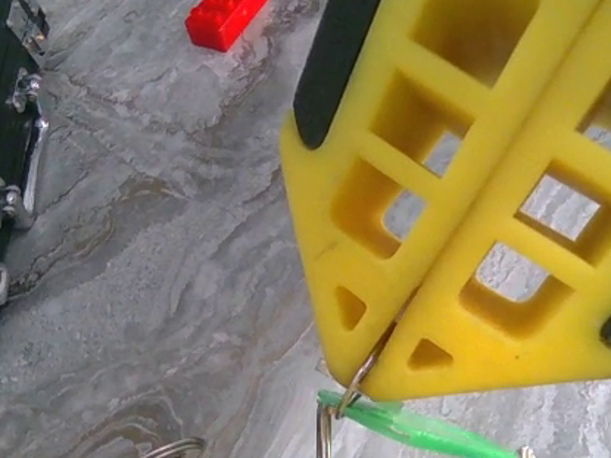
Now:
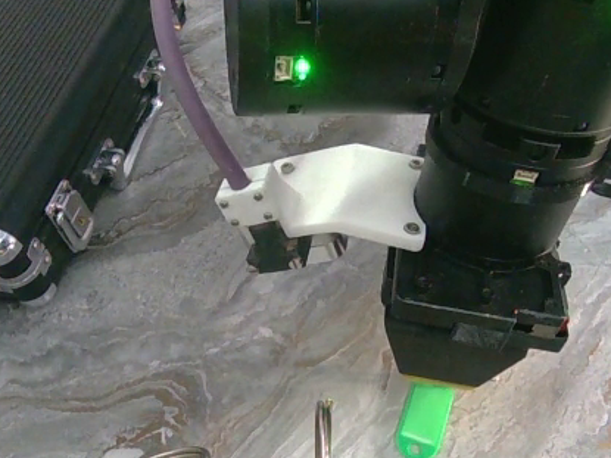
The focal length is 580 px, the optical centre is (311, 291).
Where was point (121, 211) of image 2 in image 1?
[35, 250]
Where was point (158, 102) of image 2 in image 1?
[43, 123]
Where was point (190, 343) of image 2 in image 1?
[145, 371]
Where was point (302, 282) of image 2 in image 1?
[245, 274]
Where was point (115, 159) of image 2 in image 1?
[11, 198]
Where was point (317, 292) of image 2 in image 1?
[263, 280]
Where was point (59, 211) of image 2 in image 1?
out of view
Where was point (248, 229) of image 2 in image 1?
moved
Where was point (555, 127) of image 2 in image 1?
moved
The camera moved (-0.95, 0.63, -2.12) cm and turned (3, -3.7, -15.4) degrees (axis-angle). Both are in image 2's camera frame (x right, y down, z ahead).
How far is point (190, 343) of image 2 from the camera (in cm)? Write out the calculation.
Same point in image 1: (145, 371)
Lens distortion: small
With the camera's turn undone = (145, 371) rotated by (-3, 3.7, 15.4) degrees = (164, 359)
Disparity in x = 164 - 190 = -26 px
Pixels from centre = 164 - 311 = -147 px
Depth = (focal length × move right - pixels from centre × move ahead) / disparity = (580 × (-0.95) - (-147) × (-2.12)) / (-26) = (-551 - 311.64) / (-26) = -862.64 / (-26) = 33.2 cm
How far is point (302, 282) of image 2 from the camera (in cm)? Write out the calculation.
Same point in image 1: (245, 274)
Lens distortion: small
With the camera's turn undone = (245, 274) rotated by (-3, 3.7, 15.4) degrees = (285, 292)
Disparity in x = 285 - 302 = -17 px
Pixels from centre = 285 - 311 = -26 px
Depth = (focal length × move right - pixels from centre × move ahead) / disparity = (580 × (-0.95) - (-26) × (-2.12)) / (-17) = (-551 - 55.12) / (-17) = -606.12 / (-17) = 35.7 cm
